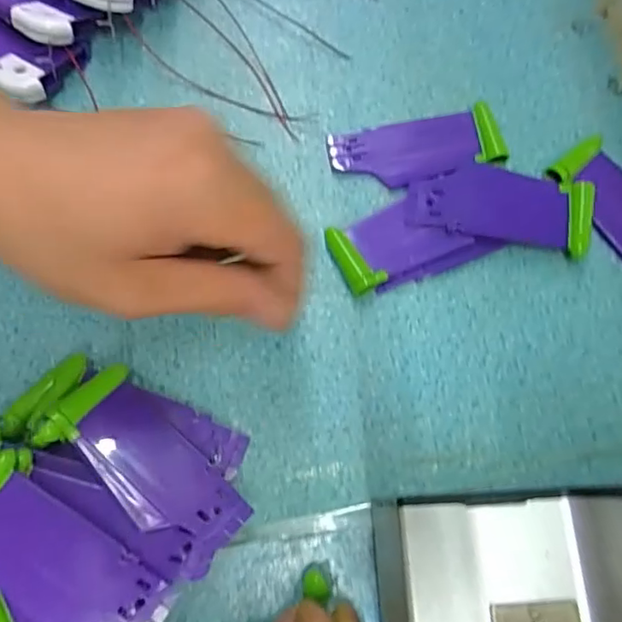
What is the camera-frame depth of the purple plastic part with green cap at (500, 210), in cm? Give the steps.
Edge pixels: (408, 189), (592, 221)
Real size across the view ≈ 9.3 cm
Size in the image = √((592 − 408)² + (221 − 189)²) = 187 px
Focal length ≈ 570 px
Depth = focal length × real size / size in the image = 570 × 9.3 / 187 = 28.3 cm
